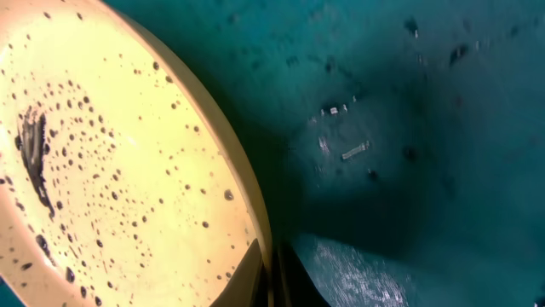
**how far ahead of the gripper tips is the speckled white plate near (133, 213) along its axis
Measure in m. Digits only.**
0.03

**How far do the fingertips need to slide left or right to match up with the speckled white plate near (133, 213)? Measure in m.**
0.06 left

